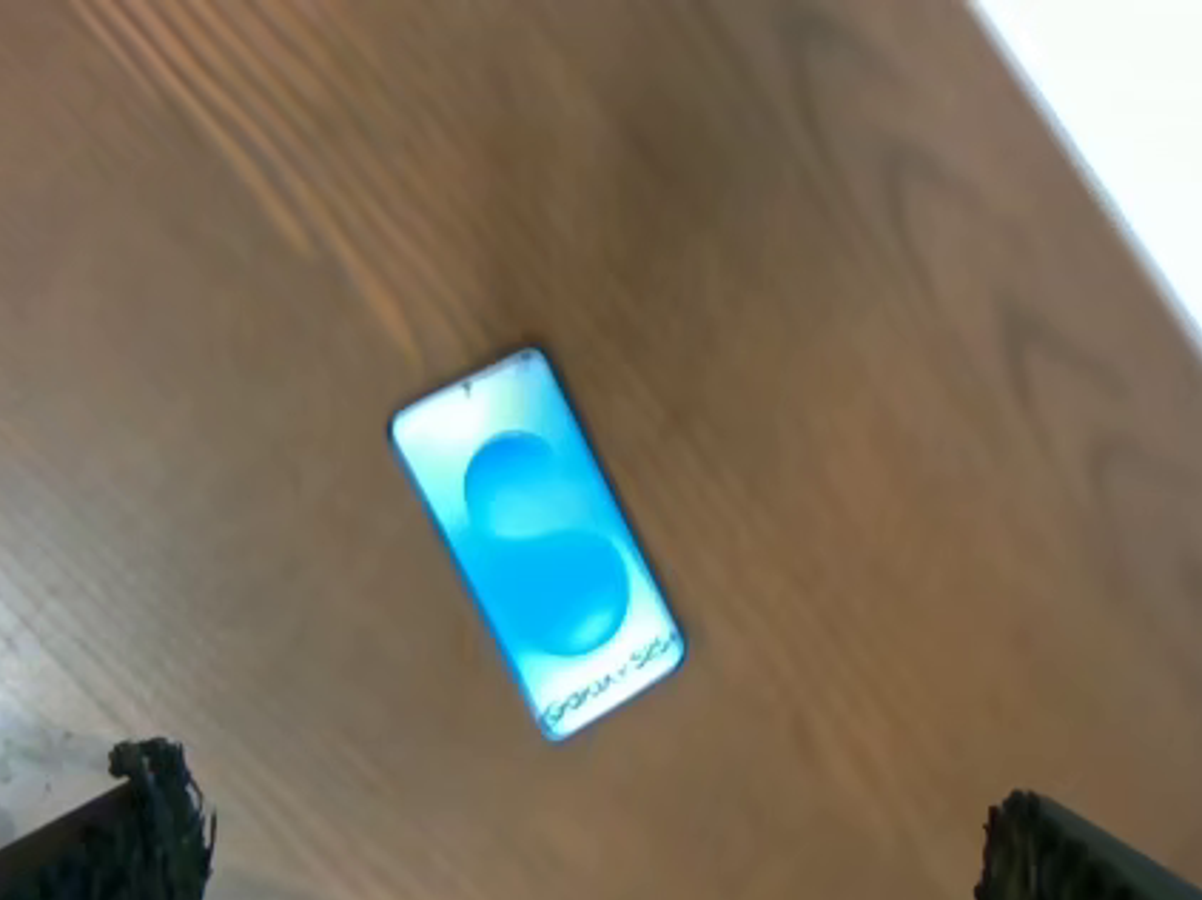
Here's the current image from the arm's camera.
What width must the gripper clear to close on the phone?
7.3 centimetres
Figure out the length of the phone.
15.5 centimetres
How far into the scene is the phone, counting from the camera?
38.9 centimetres
